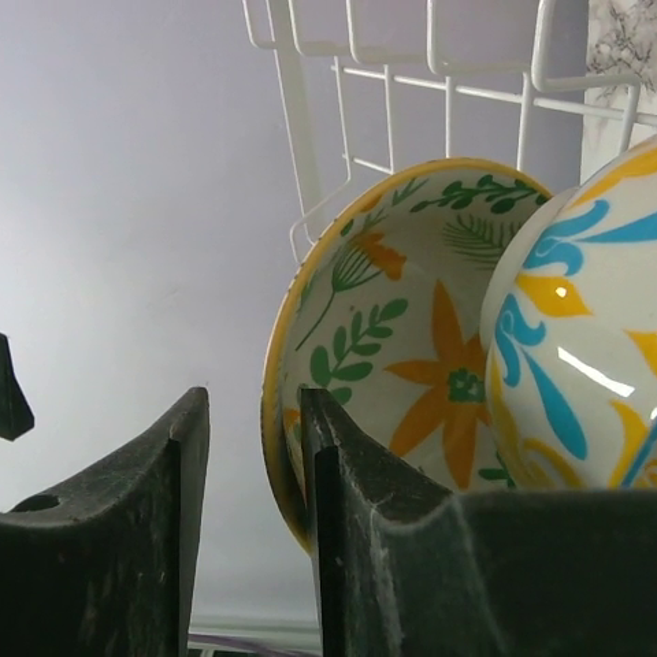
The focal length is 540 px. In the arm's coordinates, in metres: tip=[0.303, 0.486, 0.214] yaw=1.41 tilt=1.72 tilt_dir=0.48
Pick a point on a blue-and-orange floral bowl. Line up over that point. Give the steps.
Blue-and-orange floral bowl: pixel (598, 308)
Where the gripper would land: (283, 397)
Gap right in the image ≈ -0.048 m (as if seen from straight overhead; perspective puts the point's pixel right of the landing spot)
Gap up in the image ≈ -0.019 m (as if seen from straight overhead; perspective puts the point's pixel above the landing spot)
Image right, in the arm's axes = (cos(yaw), sin(yaw)) = (cos(1.41), sin(1.41)) = (0.160, 0.987)
Image up, in the arm's axes = (-sin(yaw), cos(yaw)) = (-0.987, 0.160)
Move = gap right × image right + gap up × image up = -0.048 × (0.160, 0.987) + (-0.019) × (-0.987, 0.160) = (0.011, -0.050) m
Target = tip + move = (0.303, 0.486) + (0.011, -0.050) = (0.314, 0.436) m
Length of the move = √(0.011² + (-0.050)²) = 0.051 m
Lined up already (within 0.02 m)? 0.051 ≥ 0.02, so no
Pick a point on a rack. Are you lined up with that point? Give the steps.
Rack: pixel (292, 48)
Where the gripper would land: (283, 397)
Gap right in the image ≈ 0.116 m
Gap up in the image ≈ -0.167 m (as if seen from straight overhead; perspective puts the point's pixel above the landing spot)
Image right, in the arm's axes = (cos(yaw), sin(yaw)) = (cos(1.41), sin(1.41)) = (0.160, 0.987)
Image up, in the arm's axes = (-sin(yaw), cos(yaw)) = (-0.987, 0.160)
Move = gap right × image right + gap up × image up = 0.116 × (0.160, 0.987) + (-0.167) × (-0.987, 0.160) = (0.183, 0.088) m
Target = tip + move = (0.303, 0.486) + (0.183, 0.088) = (0.486, 0.574) m
Length of the move = √(0.183² + 0.088²) = 0.203 m
Lined up (within 0.02 m)? 0.203 ≥ 0.02, so no
